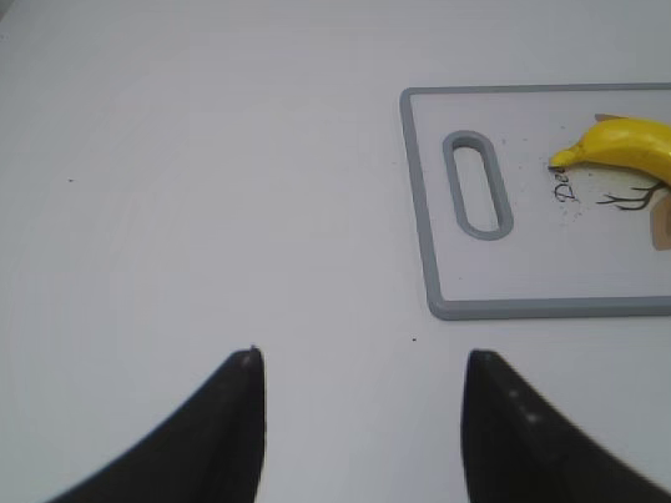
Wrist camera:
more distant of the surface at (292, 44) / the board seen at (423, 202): the surface at (292, 44)
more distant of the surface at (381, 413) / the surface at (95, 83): the surface at (95, 83)
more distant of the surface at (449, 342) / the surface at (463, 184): the surface at (463, 184)
